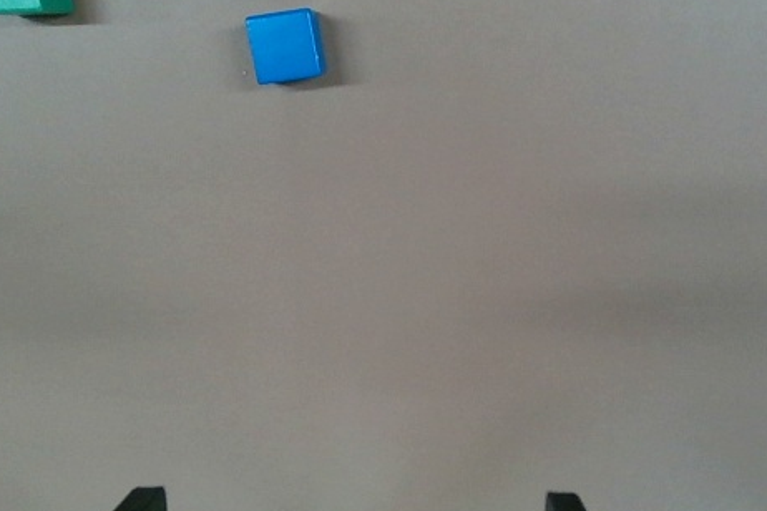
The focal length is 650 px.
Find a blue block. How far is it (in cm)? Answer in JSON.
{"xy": [286, 38], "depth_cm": 48.0}
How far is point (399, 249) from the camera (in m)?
0.58
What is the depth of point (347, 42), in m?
0.53
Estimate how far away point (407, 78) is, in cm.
53.5
